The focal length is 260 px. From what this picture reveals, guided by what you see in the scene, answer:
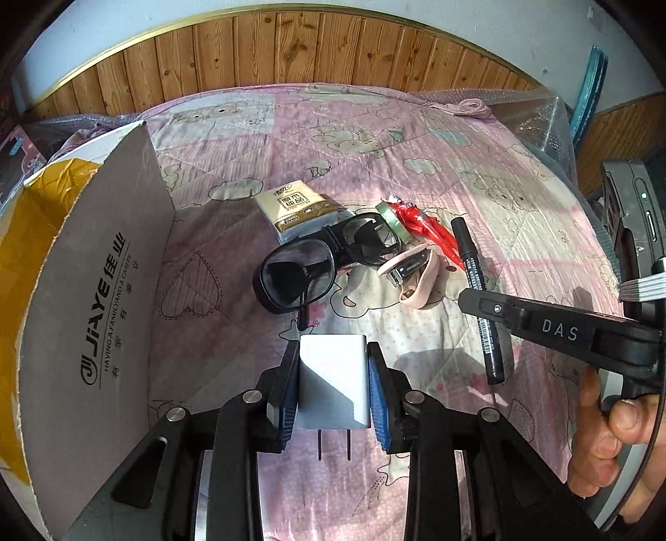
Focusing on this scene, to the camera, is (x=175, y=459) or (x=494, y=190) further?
(x=494, y=190)

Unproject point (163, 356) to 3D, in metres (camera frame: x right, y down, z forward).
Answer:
(-0.136, 0.060, 0.167)

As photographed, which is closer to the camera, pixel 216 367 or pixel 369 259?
pixel 216 367

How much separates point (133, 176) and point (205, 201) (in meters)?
0.112

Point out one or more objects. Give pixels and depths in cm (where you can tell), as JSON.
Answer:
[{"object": "glasses", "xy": [316, 262]}, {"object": "box", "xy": [96, 291]}, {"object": "white charger", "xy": [333, 383], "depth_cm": 9.9}, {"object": "quilt", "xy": [500, 258], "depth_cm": 26.0}]

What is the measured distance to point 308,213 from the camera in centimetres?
20.8

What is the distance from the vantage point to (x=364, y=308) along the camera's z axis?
0.688 feet

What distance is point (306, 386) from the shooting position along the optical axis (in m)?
0.100

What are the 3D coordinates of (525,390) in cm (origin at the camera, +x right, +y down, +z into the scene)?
(18.5, 10.5, 17.9)

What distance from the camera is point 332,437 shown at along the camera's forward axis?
0.505ft

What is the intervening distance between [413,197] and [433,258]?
112 millimetres

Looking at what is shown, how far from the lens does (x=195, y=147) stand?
1.044 feet

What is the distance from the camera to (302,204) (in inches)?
8.57

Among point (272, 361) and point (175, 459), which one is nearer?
point (175, 459)

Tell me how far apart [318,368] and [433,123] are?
0.570 m

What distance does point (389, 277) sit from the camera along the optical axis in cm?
22.6

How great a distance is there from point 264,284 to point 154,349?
0.364ft

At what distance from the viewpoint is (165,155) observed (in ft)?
1.006
